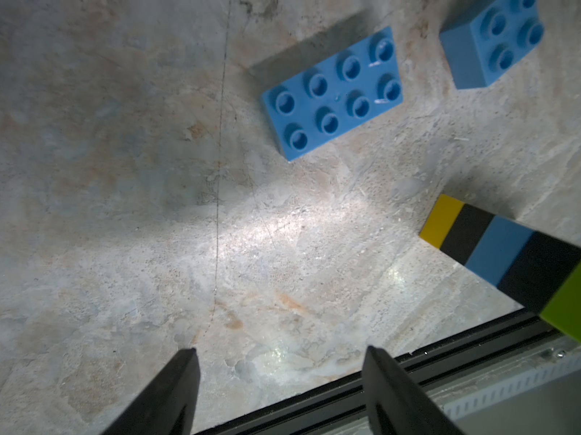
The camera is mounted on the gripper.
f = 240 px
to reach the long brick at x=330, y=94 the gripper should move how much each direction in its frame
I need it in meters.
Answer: 0.023 right; 0.086 up; 0.062 forward
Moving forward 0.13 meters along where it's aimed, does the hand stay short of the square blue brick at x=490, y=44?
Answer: No
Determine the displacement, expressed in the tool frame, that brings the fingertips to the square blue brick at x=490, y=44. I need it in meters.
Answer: 0.101 right; 0.106 up; 0.078 forward
